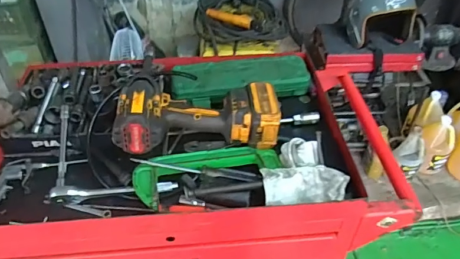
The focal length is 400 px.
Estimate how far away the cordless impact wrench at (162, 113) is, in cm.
69.4
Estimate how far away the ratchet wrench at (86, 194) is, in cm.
62.8
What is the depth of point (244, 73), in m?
0.796
